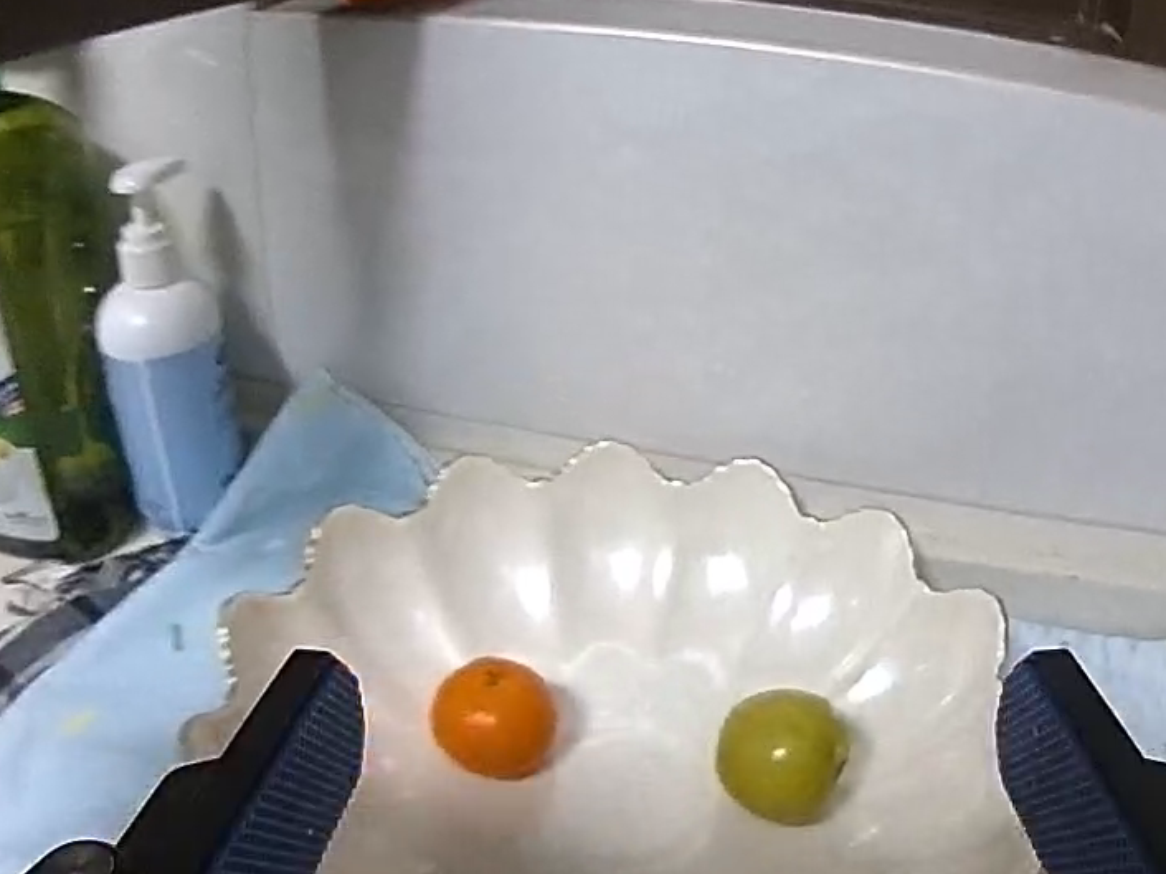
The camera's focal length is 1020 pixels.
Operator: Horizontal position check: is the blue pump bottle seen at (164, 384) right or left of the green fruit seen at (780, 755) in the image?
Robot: left
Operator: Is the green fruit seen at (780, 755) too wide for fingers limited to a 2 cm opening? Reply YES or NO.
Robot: YES
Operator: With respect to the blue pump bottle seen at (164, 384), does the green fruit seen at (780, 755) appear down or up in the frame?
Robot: down
